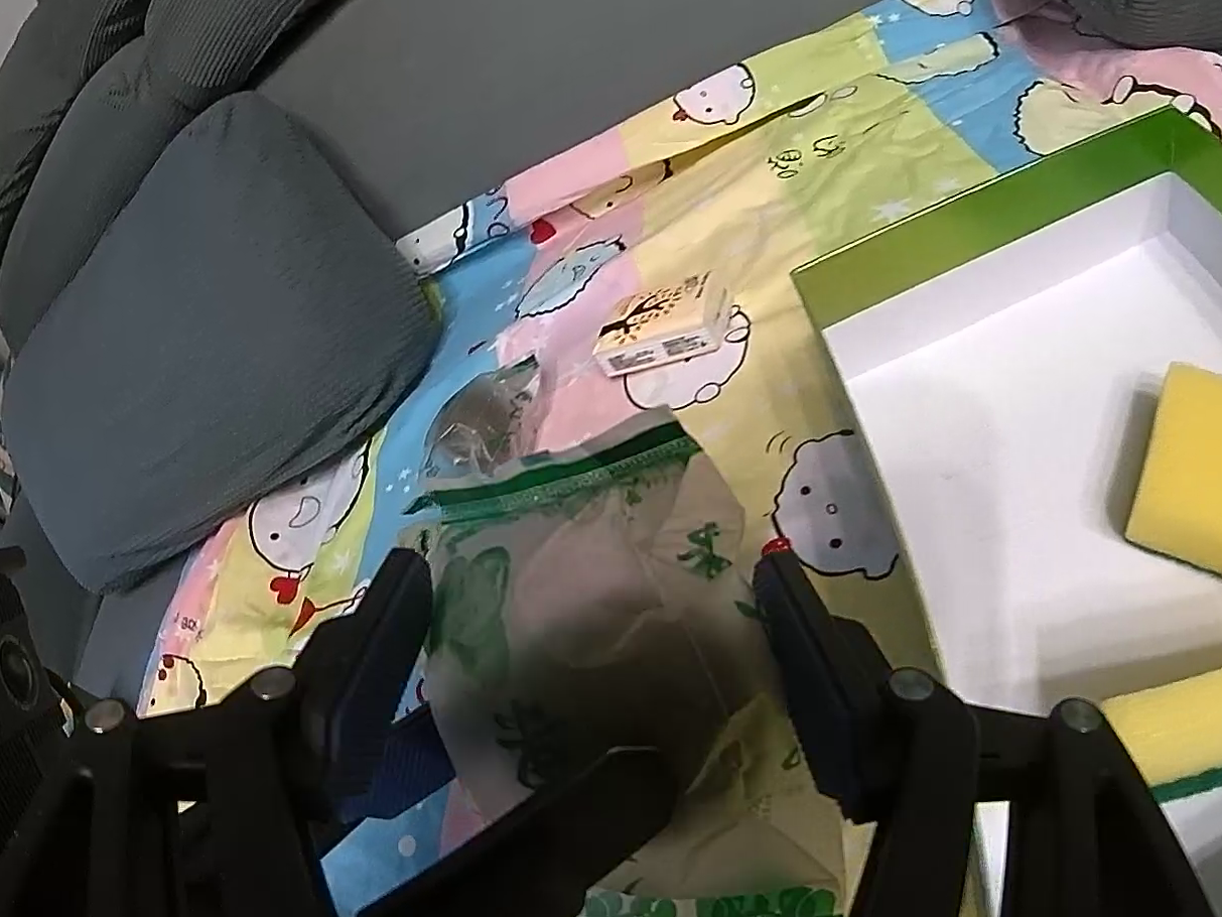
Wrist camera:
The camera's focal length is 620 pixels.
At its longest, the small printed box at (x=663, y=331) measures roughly 8.2 cm.
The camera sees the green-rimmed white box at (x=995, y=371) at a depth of 22.2 cm.
